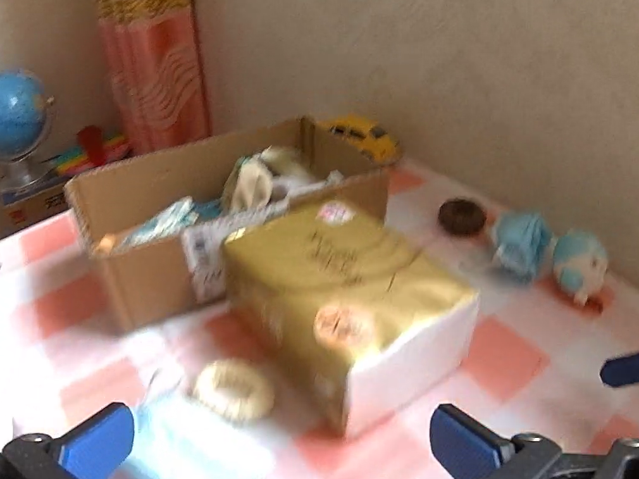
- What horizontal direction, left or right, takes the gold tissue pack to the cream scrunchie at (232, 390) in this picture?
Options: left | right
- left
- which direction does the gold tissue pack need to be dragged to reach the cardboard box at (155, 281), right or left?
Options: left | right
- left
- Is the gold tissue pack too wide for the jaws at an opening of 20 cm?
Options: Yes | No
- No
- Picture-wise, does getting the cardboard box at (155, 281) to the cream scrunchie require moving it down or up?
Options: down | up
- down
